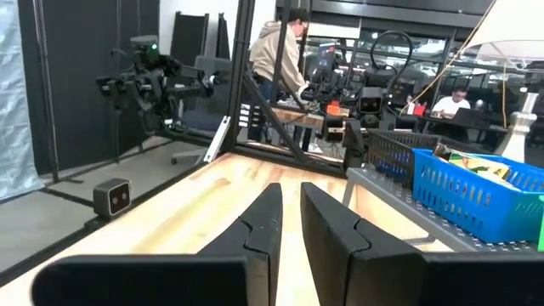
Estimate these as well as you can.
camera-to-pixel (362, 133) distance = 0.57 meters
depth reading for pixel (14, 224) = 1.38 meters
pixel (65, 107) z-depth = 1.75 meters
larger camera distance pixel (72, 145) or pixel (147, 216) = pixel (72, 145)
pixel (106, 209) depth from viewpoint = 0.42 meters
